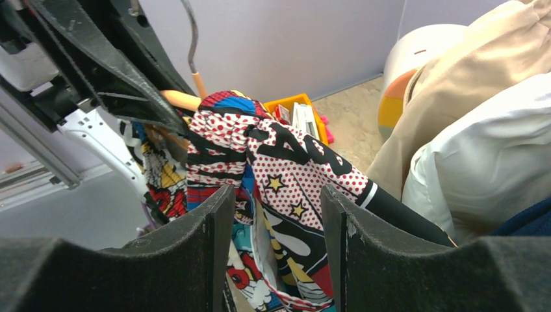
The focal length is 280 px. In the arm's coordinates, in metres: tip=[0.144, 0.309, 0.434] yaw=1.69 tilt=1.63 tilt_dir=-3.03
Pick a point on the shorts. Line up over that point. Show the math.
Shorts: pixel (286, 168)
Going straight down, the gripper lands at: (282, 214)
Offset right in the picture ≈ 0.005 m
Offset up in the picture ≈ 0.014 m
Picture right, in the arm's axes = (cos(yaw), sin(yaw)) = (cos(1.69), sin(1.69)) = (-0.119, 0.993)
Picture up, in the arm's axes = (-sin(yaw), cos(yaw)) = (-0.993, -0.119)
Move = offset right * picture right + offset up * picture up = 0.005 * (-0.119, 0.993) + 0.014 * (-0.993, -0.119) = (-0.014, 0.003) m
Goal = tip + move = (0.144, 0.309) + (-0.014, 0.003) = (0.130, 0.312) m
Distance to move = sqrt((-0.014)^2 + 0.003^2) = 0.014 m
Already lined up (within 0.02 m)? 0.014 < 0.02, so yes
